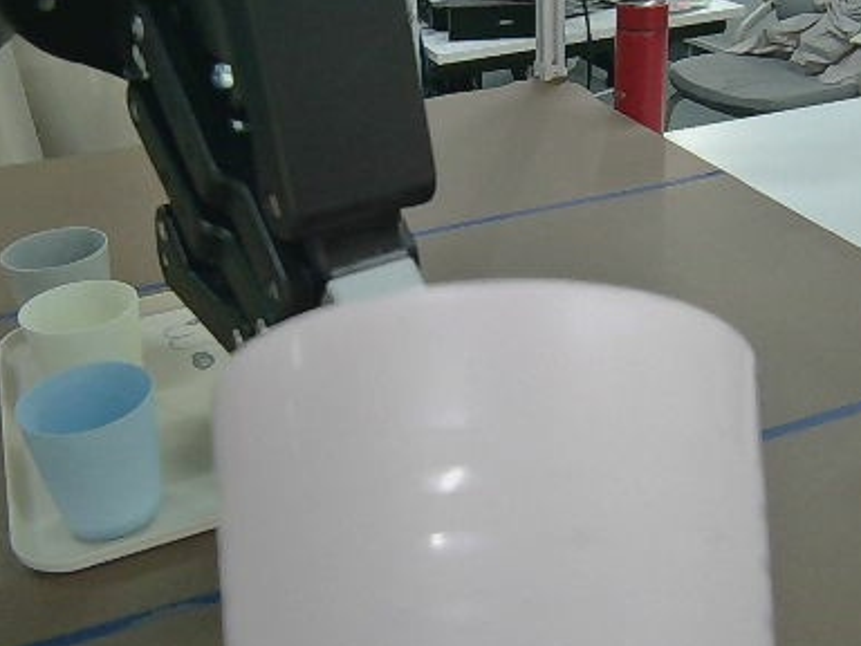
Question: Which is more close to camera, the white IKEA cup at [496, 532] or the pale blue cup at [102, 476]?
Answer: Going with the white IKEA cup.

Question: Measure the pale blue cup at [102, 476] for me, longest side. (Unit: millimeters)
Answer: Probably 101 mm.

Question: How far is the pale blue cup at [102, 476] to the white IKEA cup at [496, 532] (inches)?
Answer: About 20 in.

